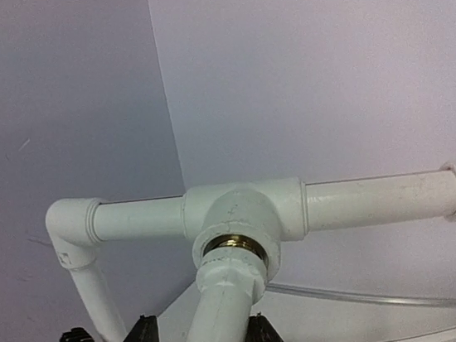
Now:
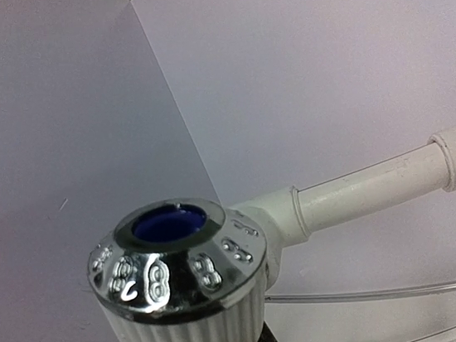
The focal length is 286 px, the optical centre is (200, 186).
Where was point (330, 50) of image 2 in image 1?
[330, 47]
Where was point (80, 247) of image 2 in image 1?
[33, 192]
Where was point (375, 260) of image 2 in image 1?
[325, 259]
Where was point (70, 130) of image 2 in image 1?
[46, 67]
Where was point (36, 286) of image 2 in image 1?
out of view
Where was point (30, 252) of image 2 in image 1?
out of view
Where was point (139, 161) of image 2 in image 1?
[110, 113]
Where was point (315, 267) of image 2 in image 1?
hidden
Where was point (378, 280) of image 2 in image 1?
[324, 278]
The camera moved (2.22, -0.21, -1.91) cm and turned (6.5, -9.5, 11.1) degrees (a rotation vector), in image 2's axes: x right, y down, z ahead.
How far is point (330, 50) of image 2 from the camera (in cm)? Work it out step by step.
Same point in image 1: (330, 47)
Lens distortion: too large to triangulate
Estimated depth ~ 44.8 cm
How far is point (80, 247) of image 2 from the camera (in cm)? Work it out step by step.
Same point in image 1: (33, 192)
Lens distortion: too large to triangulate
Estimated depth ~ 46.6 cm
